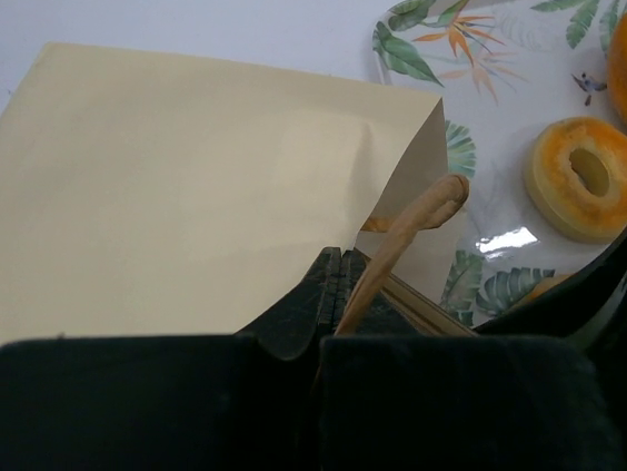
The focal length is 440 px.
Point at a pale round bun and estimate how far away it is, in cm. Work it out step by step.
Location: (589, 178)
Edges: (553, 225), (618, 131)
Size in the image = sqrt((618 - 553)^2 + (225 - 131)^2) = 114 px
True size: about 8.3 cm
Distance = focal length * true size / size in the image = 440 * 8.3 / 114 = 32.0 cm
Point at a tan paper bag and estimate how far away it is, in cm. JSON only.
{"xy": [176, 186], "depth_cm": 22.1}
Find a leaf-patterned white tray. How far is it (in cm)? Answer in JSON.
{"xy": [513, 52], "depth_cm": 37.8}
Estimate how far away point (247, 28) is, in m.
0.391
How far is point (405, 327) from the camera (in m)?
0.082
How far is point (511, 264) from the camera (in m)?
0.333
